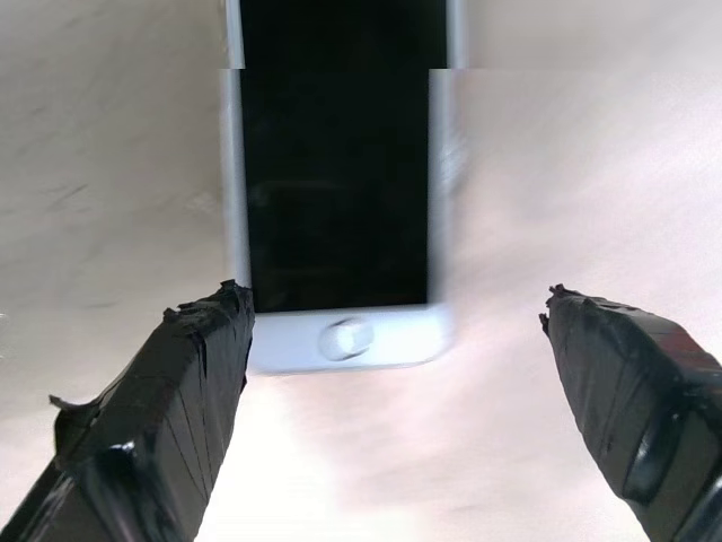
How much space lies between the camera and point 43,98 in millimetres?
118

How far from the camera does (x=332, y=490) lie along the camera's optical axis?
13.6 cm

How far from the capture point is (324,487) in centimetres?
13.5

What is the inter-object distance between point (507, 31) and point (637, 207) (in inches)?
2.55

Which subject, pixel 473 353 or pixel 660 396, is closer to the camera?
pixel 660 396

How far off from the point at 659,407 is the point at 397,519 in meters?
0.10

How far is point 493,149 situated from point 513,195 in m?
0.01

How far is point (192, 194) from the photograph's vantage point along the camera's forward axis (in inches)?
4.82

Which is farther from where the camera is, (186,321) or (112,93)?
(112,93)

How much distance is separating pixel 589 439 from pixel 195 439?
0.07 meters

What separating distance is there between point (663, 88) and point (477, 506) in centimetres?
13.8

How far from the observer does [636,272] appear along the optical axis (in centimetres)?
13.5

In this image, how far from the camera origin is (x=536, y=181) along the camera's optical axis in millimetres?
128

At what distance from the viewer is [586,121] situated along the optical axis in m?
0.13

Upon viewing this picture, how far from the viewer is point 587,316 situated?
0.08 m

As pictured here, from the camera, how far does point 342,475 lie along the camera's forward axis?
13.6cm

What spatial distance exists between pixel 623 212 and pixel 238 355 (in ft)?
0.39

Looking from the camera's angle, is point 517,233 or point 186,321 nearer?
point 186,321

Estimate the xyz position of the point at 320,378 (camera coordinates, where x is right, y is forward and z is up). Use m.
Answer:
(-0.010, 0.131, -0.032)

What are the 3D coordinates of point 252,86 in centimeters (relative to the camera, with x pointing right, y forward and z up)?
(-2.5, 10.9, 4.5)

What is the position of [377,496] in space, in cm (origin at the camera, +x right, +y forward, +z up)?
(0.7, 13.8, -7.1)
